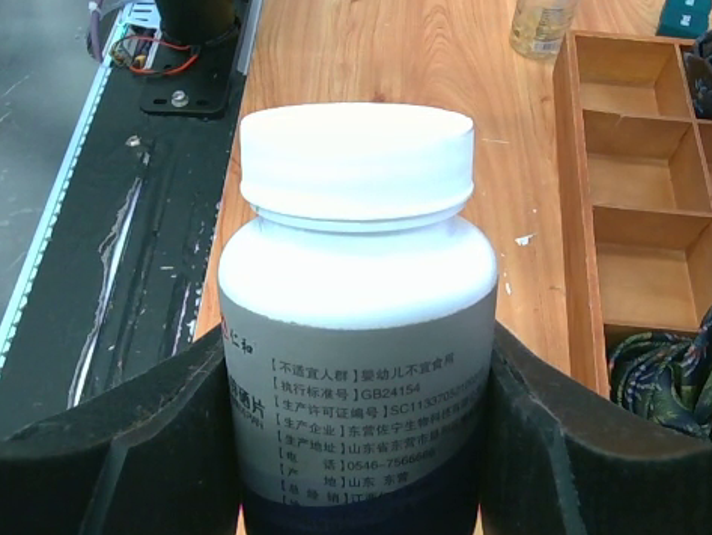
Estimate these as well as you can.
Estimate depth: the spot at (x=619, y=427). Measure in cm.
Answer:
7.5 cm.
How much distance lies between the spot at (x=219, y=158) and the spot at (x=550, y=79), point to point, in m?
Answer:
0.289 m.
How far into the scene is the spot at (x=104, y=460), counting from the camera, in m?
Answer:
0.067 m.
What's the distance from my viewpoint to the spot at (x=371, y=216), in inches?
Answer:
3.3 in.
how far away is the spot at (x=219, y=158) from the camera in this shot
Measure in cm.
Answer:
46.3 cm.
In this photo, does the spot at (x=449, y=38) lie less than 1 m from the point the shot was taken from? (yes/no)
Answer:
Yes.
